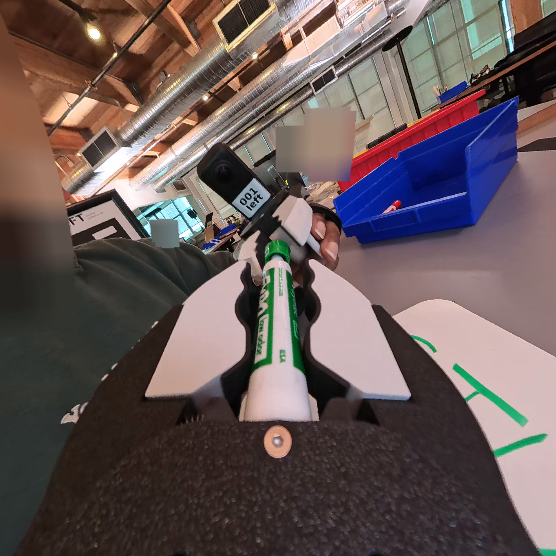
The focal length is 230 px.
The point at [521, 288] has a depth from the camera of 8 in.
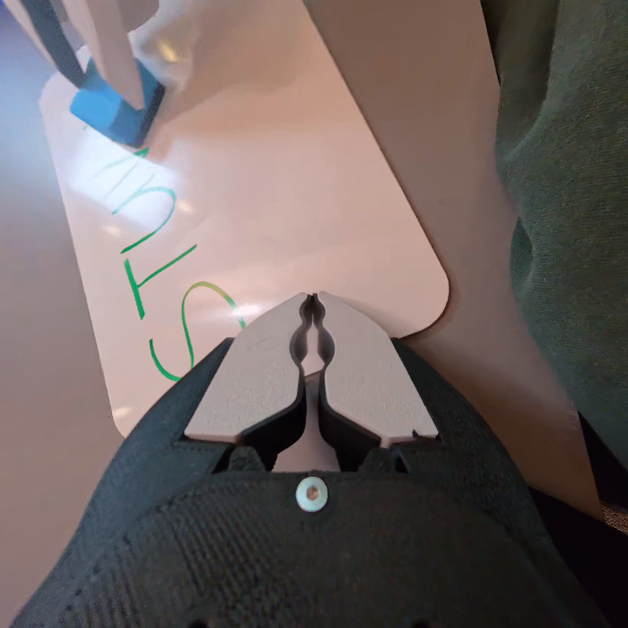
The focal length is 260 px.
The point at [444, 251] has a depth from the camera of 5 in.
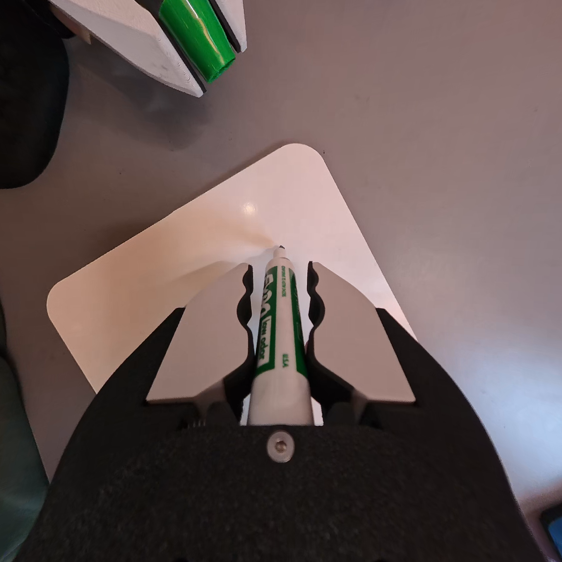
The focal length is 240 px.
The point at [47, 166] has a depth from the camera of 7 in.
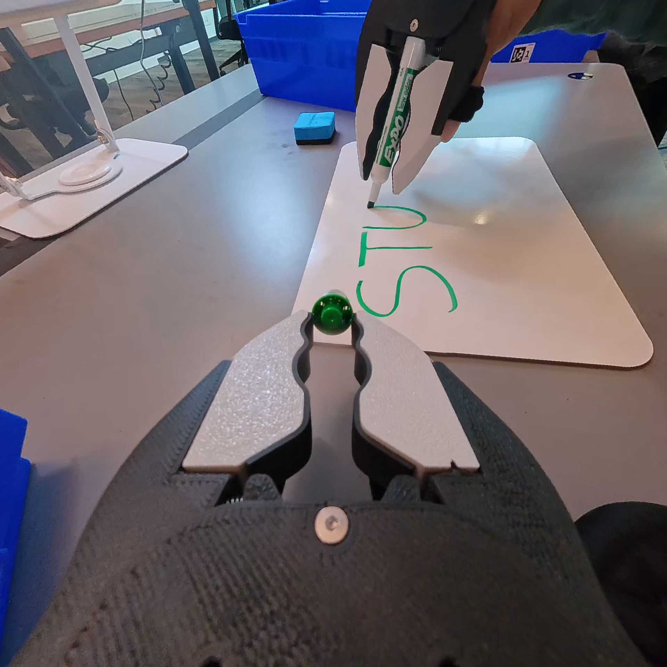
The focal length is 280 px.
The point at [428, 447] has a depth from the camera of 3 in.
